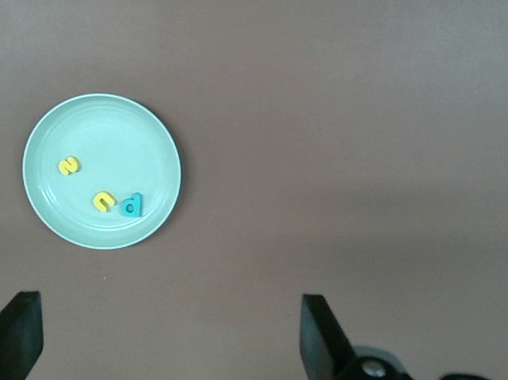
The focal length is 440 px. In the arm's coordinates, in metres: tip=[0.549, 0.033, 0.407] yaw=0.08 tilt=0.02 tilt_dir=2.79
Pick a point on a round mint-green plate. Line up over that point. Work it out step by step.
Round mint-green plate: at (124, 148)
Where the gripper would land: (199, 156)
Error right in the picture ~ -0.095 m
Error up in the picture ~ 0.012 m
Picture right, in the arm's axes = (cos(yaw), sin(yaw)) = (cos(0.08), sin(0.08)) = (0.997, 0.080)
Picture up, in the arm's axes = (-sin(yaw), cos(yaw)) = (-0.080, 0.997)
Move = error right * picture right + error up * picture up = -0.095 * (0.997, 0.080) + 0.012 * (-0.080, 0.997) = (-0.096, 0.004) m
Goal = tip + move = (0.549, 0.033) + (-0.096, 0.004) = (0.453, 0.037) m
Length of the move = sqrt((-0.096)**2 + 0.004**2) = 0.096 m
Already lined up (within 0.02 m)? 0.096 >= 0.02, so no
